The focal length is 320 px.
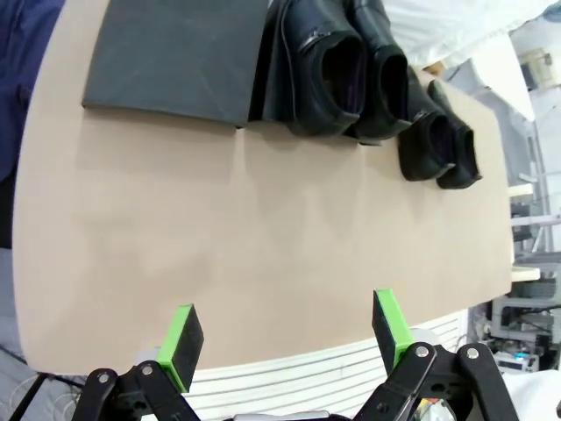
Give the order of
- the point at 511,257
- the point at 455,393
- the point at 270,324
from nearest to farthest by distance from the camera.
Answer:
the point at 455,393 → the point at 270,324 → the point at 511,257

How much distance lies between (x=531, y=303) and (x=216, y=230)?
264.9cm

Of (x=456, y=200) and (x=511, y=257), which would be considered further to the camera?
(x=511, y=257)

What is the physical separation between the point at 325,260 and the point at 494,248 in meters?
0.607

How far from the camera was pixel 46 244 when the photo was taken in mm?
324

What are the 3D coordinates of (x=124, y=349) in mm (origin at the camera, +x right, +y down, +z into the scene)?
(-210, 176, 357)

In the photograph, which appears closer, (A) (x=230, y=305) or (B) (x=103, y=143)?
(B) (x=103, y=143)

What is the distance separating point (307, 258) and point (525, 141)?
13.923 feet

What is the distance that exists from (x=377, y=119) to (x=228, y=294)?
316mm

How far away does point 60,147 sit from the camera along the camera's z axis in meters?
0.340

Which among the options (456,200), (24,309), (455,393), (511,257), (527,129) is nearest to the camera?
(455,393)

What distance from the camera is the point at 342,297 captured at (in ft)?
1.693

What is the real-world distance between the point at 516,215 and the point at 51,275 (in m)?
2.899

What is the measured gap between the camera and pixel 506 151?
9.208 feet

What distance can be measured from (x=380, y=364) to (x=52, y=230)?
2.476 feet

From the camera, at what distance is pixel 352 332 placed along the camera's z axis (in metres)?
0.520

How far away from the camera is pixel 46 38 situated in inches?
18.26

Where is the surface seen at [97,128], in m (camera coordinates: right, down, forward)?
(-0.250, -0.118, 0.366)

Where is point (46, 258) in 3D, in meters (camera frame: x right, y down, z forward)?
(-0.303, 0.054, 0.322)

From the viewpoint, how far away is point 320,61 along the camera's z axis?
34.0 centimetres

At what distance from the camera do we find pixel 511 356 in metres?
2.080

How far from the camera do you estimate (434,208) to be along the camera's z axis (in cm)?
64.8

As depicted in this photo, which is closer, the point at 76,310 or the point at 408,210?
the point at 76,310
